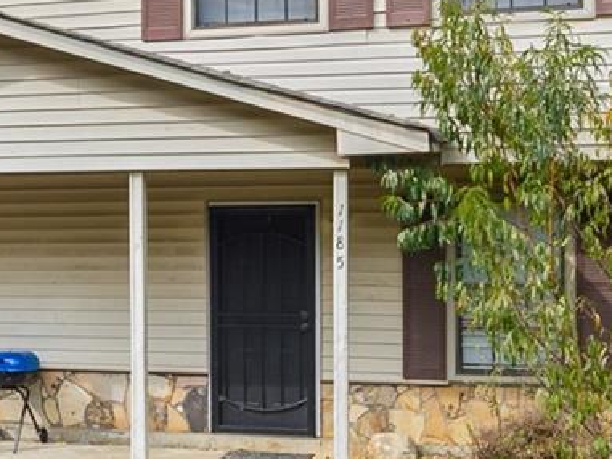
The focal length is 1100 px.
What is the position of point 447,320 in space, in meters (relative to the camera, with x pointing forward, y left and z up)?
(9.22, -1.14, -0.74)

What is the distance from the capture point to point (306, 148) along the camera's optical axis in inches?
312

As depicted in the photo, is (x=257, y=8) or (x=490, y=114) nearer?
(x=490, y=114)

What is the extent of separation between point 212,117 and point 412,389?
2.94 meters

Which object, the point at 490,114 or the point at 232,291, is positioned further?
the point at 232,291

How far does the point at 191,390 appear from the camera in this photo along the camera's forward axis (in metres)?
9.65

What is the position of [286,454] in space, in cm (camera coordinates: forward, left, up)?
(924, 17, -188)

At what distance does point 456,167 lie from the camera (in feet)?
30.0

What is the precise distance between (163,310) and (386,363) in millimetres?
1981

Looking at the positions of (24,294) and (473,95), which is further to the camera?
(24,294)

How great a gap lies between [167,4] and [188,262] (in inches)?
88.7

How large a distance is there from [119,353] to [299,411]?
167 cm

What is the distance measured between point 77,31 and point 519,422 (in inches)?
195

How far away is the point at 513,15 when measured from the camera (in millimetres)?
8963

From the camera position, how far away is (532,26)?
351 inches

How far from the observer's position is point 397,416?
9334 mm

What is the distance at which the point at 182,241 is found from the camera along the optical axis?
9637mm

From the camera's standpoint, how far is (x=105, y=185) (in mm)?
9750

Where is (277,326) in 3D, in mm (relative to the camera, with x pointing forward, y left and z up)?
(9660, 264, -848)

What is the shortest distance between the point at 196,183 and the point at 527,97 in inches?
129

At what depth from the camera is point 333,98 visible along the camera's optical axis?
906 centimetres
